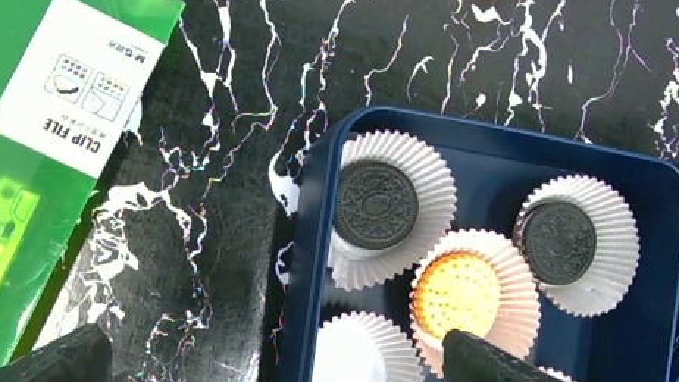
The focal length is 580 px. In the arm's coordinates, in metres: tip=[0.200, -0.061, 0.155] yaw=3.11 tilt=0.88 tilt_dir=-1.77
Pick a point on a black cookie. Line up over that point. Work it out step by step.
Black cookie: at (378, 203)
Where the gripper would land: (225, 302)
Gap right in the image: about 0.075 m
Gap up in the image: about 0.051 m
Image right, in the arm's axes = (cos(yaw), sin(yaw)) = (cos(3.11), sin(3.11)) = (-1.000, 0.032)
Image up, in the arm's axes = (-sin(yaw), cos(yaw)) = (-0.032, -1.000)
Move = gap right * image right + gap up * image up = 0.075 * (-1.000, 0.032) + 0.051 * (-0.032, -1.000) = (-0.077, -0.049) m
Target = tip + move = (0.200, -0.061) + (-0.077, -0.049) = (0.123, -0.110) m
Distance to move = sqrt((-0.077)^2 + (-0.049)^2) = 0.091 m
Lined up before the move (within 0.02 m)? 0.091 >= 0.02, so no
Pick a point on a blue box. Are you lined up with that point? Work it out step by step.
Blue box: at (616, 353)
Where the gripper would land: (225, 302)
Gap right in the image: about 0.211 m
Gap up in the image: about -0.027 m
Image right, in the arm's axes = (cos(yaw), sin(yaw)) = (cos(3.11), sin(3.11)) = (-1.000, 0.032)
Image up, in the arm's axes = (-sin(yaw), cos(yaw)) = (-0.032, -1.000)
Move = gap right * image right + gap up * image up = 0.211 * (-1.000, 0.032) + (-0.027) * (-0.032, -1.000) = (-0.210, 0.034) m
Target = tip + move = (0.200, -0.061) + (-0.210, 0.034) = (-0.010, -0.027) m
Distance to move = sqrt((-0.210)^2 + 0.034^2) = 0.213 m
Lined up (within 0.02 m)? 0.213 >= 0.02, so no
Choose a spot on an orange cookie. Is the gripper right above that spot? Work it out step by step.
Orange cookie: at (459, 287)
Where the gripper would land: (225, 302)
Gap right in the image: about 0.121 m
Gap up in the image: about 0.009 m
Image right, in the arm's axes = (cos(yaw), sin(yaw)) = (cos(3.11), sin(3.11)) = (-1.000, 0.032)
Image up, in the arm's axes = (-sin(yaw), cos(yaw)) = (-0.032, -1.000)
Move = gap right * image right + gap up * image up = 0.121 * (-1.000, 0.032) + 0.009 * (-0.032, -1.000) = (-0.121, -0.005) m
Target = tip + move = (0.200, -0.061) + (-0.121, -0.005) = (0.079, -0.066) m
Distance to move = sqrt((-0.121)^2 + (-0.005)^2) = 0.121 m
Lined up (within 0.02 m)? 0.121 >= 0.02, so no
